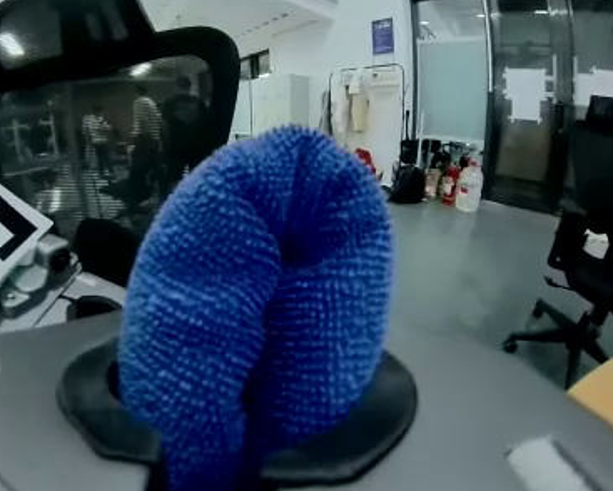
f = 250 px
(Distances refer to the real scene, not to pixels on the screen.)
* **the spot at pixel <391, 39> to the spot at pixel <353, 102> straight line:** 0.9 meters.
* **greater camera distance (the spot at pixel <19, 131>, the spot at pixel <391, 39>):** The spot at pixel <391, 39>.
* **the spot at pixel <428, 237> z distance from camera:** 2.1 meters.
* **the spot at pixel <353, 102> z distance from camera:** 2.7 meters.
* **the spot at pixel <229, 17> depth from viewpoint:** 2.7 meters.
